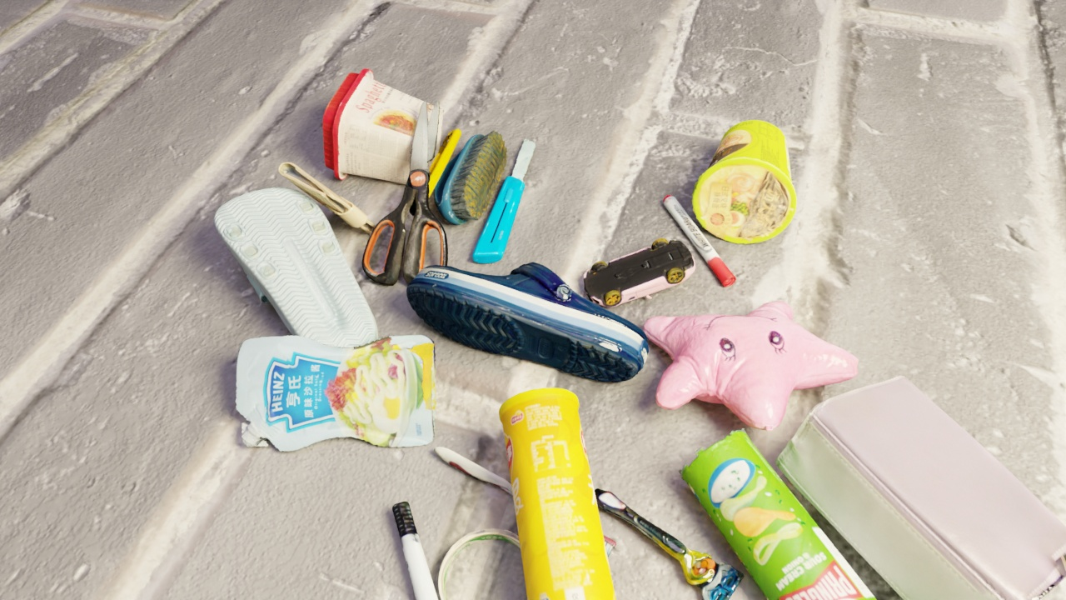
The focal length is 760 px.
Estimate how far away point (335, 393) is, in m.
0.713
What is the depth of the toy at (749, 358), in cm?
72.2
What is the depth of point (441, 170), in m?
0.925
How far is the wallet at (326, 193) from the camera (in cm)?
86.6
